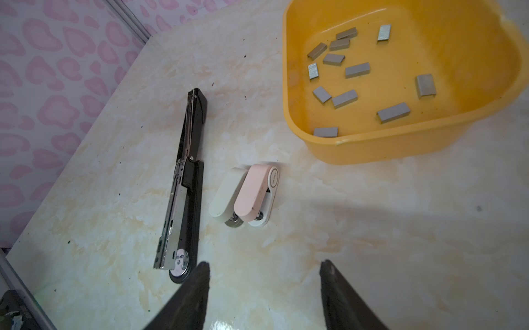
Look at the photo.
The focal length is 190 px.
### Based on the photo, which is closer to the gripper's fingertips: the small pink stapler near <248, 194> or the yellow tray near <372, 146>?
The small pink stapler

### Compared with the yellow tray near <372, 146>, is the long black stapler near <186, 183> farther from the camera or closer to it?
Farther

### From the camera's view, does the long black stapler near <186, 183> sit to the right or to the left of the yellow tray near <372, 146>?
Left

